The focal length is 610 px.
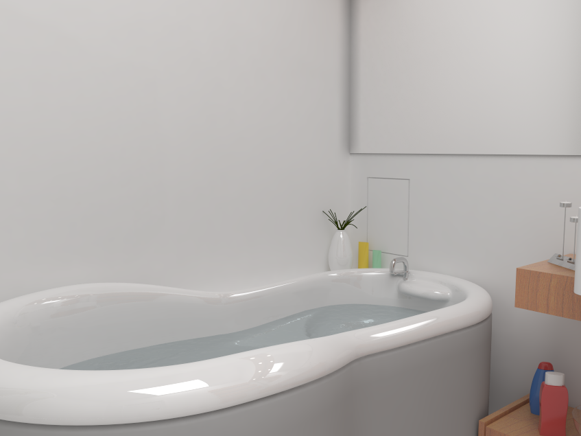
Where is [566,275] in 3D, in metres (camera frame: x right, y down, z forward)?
(0.79, 0.16, 1.74)

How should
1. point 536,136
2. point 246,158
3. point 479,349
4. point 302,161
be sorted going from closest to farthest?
1. point 479,349
2. point 536,136
3. point 246,158
4. point 302,161

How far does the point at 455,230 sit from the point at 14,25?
1720mm

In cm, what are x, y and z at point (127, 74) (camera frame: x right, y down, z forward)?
(-56, -49, 207)

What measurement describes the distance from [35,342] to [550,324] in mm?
1708

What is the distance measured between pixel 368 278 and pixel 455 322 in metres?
0.66

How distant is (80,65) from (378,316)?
138cm

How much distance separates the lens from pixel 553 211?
2.12 m

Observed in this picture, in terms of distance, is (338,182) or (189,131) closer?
(189,131)

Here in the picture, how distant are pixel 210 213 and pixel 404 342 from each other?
0.95 m

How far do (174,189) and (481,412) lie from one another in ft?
4.34

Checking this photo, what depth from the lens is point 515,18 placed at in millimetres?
2158

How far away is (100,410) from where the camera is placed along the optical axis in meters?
1.10

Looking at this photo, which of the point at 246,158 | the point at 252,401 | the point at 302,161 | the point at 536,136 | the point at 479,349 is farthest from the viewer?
the point at 302,161

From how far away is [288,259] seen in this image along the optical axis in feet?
8.62

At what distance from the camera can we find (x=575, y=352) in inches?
82.7

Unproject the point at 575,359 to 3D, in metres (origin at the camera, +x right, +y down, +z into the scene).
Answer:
(0.98, 0.49, 2.10)

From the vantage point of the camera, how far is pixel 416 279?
8.03 ft

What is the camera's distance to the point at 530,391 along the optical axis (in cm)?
207

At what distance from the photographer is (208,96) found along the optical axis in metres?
2.29

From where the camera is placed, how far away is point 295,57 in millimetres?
2556

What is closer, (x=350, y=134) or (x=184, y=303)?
(x=184, y=303)

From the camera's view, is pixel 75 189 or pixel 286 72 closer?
pixel 75 189
